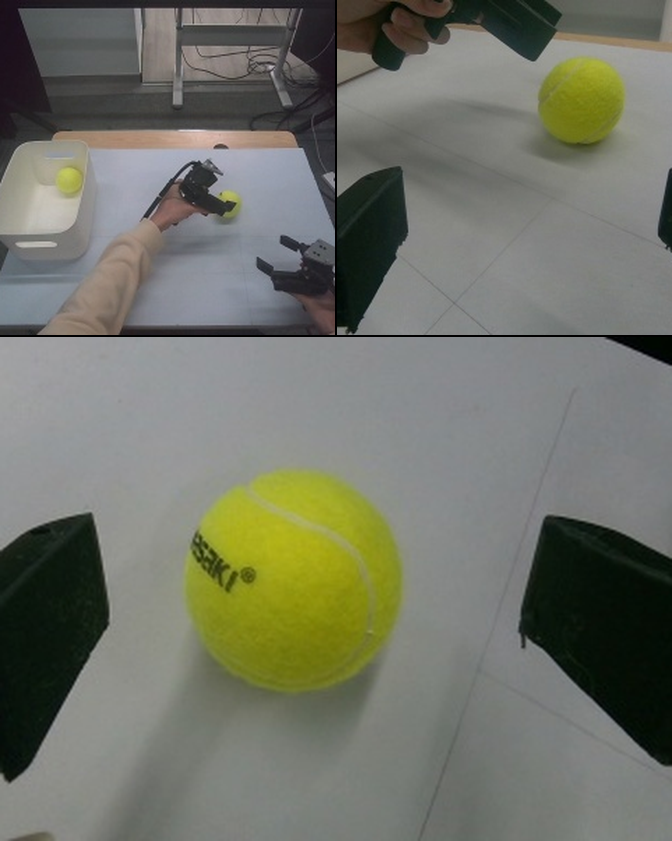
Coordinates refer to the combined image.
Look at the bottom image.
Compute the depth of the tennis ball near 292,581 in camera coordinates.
In this image, the depth of the tennis ball near 292,581 is roughly 12 cm.
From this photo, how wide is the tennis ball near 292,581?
To grasp the tennis ball near 292,581, the gripper must open about 6 cm.
